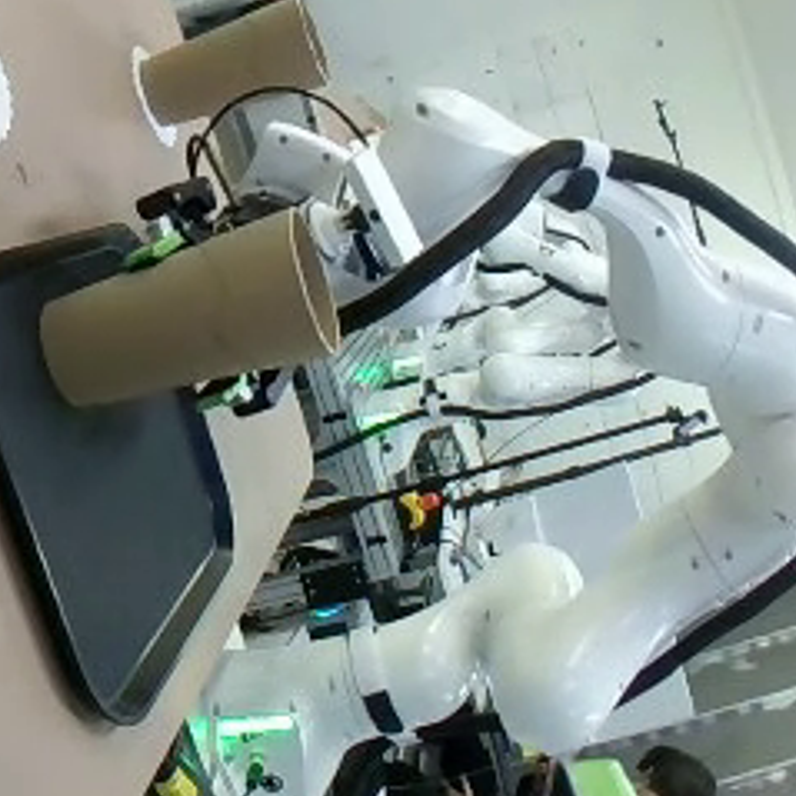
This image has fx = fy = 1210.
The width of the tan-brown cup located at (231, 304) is 2.7 inches.
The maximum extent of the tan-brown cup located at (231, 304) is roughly 6.5 inches.
